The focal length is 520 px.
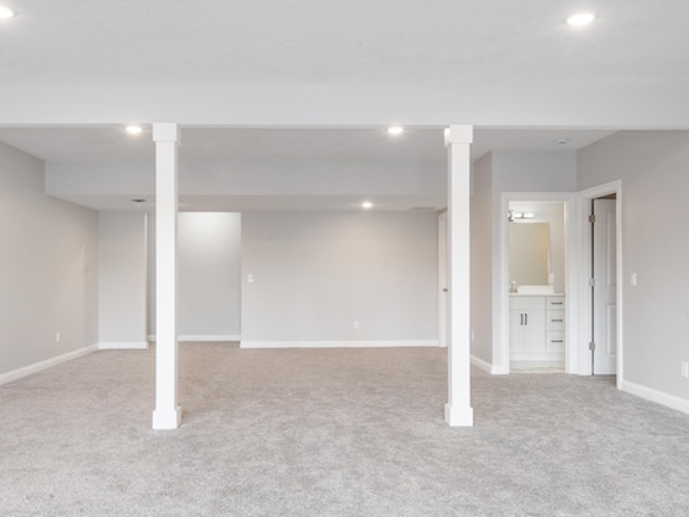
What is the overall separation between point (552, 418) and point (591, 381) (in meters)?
1.73

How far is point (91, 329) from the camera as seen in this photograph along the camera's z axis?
7550 mm

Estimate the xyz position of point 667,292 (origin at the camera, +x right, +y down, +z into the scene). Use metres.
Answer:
(2.73, 0.29, 4.55)

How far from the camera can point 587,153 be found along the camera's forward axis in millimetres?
5807

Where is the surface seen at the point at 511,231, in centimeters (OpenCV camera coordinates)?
(248, -39, 789)

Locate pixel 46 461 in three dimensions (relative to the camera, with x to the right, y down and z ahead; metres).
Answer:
(-1.79, 1.22, 3.04)

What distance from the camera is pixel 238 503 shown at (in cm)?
251

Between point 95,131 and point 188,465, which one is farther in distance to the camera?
point 95,131

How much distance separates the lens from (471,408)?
159 inches

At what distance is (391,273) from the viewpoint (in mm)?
8306

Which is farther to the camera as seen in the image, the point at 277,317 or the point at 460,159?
the point at 277,317

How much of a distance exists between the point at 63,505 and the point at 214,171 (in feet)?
14.6

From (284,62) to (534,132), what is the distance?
2.75 meters

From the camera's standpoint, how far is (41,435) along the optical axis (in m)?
3.55

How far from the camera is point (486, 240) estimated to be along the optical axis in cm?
614

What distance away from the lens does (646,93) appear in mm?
4040

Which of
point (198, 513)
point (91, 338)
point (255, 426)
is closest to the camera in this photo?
point (198, 513)

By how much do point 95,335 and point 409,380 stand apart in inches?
194

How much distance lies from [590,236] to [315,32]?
422 centimetres

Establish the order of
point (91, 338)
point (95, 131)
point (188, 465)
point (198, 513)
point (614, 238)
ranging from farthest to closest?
point (91, 338) > point (614, 238) > point (95, 131) > point (188, 465) > point (198, 513)

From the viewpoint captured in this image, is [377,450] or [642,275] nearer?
[377,450]

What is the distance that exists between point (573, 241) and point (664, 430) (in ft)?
8.55

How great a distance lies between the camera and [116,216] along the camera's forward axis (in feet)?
25.9
